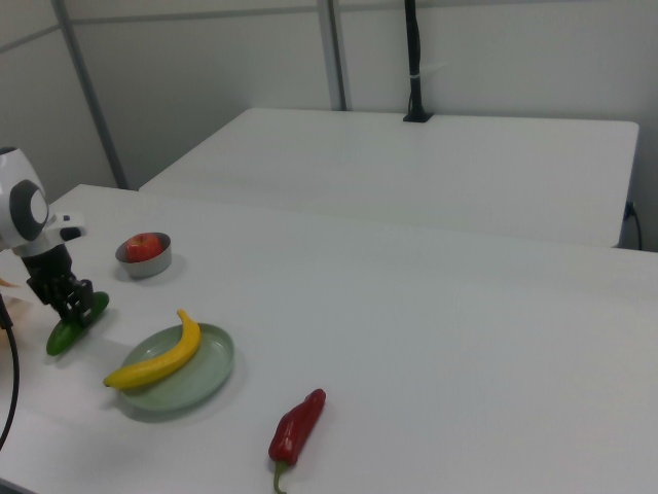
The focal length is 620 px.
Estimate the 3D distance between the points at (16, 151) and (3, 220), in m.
0.138
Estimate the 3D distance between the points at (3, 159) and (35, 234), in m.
0.129
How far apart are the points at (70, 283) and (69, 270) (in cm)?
2.4
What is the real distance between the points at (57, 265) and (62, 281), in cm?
3.9
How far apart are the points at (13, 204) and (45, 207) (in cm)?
7.6
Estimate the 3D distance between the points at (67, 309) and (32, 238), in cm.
26.7
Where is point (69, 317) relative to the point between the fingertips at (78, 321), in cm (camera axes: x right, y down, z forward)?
-2.1, -0.7, 0.9
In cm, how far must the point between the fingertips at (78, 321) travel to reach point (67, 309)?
3.3
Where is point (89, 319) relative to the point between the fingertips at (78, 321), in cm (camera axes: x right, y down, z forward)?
2.9, -0.6, -1.9
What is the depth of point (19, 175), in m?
0.987
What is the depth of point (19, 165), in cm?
99.6
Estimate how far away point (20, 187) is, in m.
0.963
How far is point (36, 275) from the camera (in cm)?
109.1
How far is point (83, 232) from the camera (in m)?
1.086
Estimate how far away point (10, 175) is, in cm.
97.1
